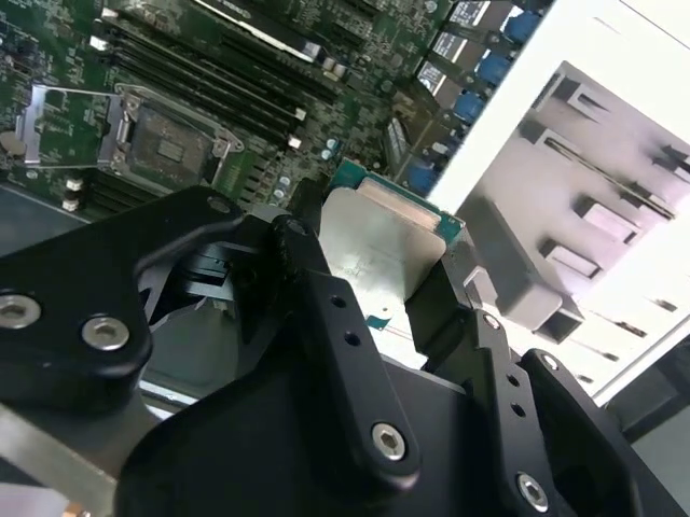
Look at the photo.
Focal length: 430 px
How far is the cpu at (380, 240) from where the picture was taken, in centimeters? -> 13.7 centimeters
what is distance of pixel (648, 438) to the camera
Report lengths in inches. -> 67.6 inches
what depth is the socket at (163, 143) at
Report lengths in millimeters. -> 339 millimeters
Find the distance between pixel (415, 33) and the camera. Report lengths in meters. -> 0.298 meters
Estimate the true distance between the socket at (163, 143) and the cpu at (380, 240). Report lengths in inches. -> 10.6 inches
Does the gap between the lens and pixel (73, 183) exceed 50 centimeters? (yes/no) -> no
